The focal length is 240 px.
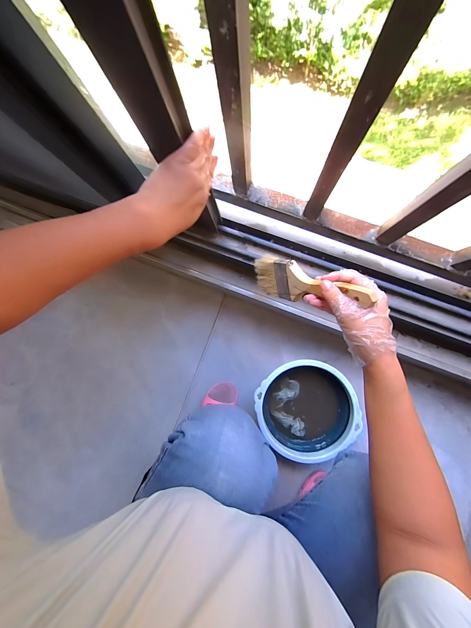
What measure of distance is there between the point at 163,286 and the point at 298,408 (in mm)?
504

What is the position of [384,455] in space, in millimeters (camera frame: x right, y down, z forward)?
(172, 164, 277)

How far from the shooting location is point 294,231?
22.09 inches

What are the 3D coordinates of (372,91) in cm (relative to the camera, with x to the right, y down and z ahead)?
(12.2, -19.8, 21.2)

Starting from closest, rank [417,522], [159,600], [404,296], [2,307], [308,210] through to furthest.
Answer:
1. [159,600]
2. [2,307]
3. [417,522]
4. [308,210]
5. [404,296]

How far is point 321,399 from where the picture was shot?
1.965 ft

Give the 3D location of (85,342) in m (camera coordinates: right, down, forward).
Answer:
(-0.462, 0.087, 0.736)

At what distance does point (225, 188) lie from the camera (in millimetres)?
471

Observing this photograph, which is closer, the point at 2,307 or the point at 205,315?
the point at 2,307

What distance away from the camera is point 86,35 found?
7.02 inches

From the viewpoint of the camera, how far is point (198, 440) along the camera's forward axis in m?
0.302

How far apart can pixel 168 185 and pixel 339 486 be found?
1.560 ft

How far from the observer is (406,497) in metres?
0.253

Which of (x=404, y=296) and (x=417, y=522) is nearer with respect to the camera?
(x=417, y=522)

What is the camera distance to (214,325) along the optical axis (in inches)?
26.91

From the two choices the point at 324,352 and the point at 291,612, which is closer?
the point at 291,612

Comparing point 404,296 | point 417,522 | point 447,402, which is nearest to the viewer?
point 417,522

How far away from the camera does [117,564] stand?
0.169 meters

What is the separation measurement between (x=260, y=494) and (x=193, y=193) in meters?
0.390

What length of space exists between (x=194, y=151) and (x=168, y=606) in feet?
1.280

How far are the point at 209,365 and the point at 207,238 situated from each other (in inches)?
13.89

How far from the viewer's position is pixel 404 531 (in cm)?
24.9

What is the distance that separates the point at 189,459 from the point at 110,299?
0.571m
